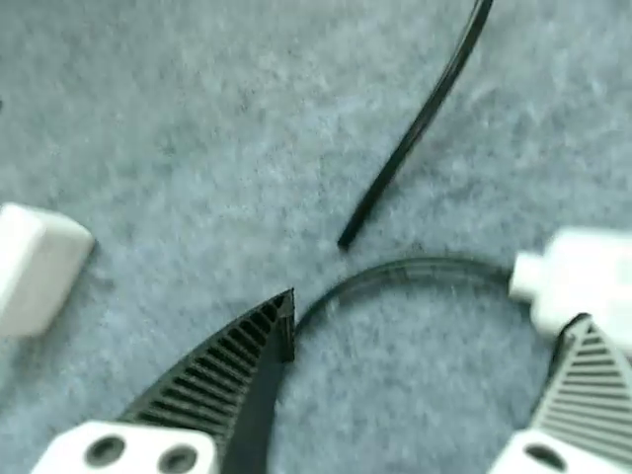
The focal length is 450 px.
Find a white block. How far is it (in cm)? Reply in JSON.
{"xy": [34, 268], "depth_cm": 16.3}
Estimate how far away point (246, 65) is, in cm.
16.4
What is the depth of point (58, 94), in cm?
18.3
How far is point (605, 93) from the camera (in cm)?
13.5
